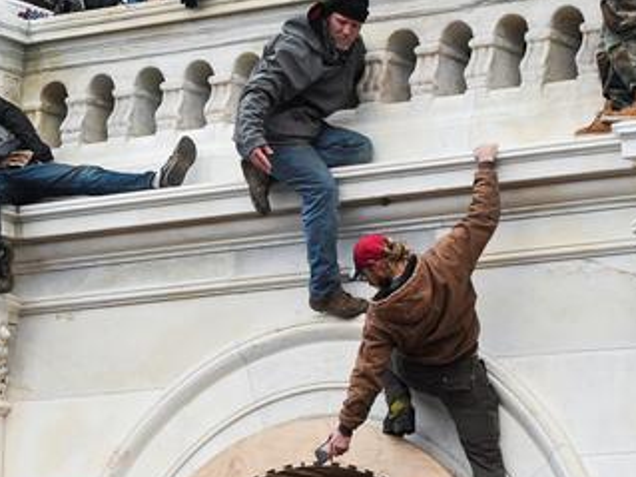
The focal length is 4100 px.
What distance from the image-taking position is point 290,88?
2097 cm

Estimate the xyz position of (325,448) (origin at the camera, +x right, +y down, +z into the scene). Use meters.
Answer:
(0.04, 1.05, 20.49)

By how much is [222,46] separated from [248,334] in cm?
162

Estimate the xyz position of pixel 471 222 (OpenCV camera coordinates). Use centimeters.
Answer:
(75, -8, 2007)

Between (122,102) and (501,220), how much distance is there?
9.07 feet

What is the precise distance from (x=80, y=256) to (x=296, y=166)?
1754mm

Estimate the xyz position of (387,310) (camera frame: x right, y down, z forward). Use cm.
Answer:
(34, 35, 1998)

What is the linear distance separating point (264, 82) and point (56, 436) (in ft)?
8.13

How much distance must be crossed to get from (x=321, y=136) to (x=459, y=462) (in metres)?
1.87

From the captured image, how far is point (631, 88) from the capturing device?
788 inches

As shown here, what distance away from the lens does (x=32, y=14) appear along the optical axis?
22.9 m

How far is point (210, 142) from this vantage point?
21892 mm

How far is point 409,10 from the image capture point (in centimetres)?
2129

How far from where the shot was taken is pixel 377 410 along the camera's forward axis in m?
20.9

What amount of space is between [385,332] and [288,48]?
1761 millimetres

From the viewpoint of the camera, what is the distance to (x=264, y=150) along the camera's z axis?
2084 centimetres

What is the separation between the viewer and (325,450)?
2051 cm

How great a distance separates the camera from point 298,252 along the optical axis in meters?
21.3
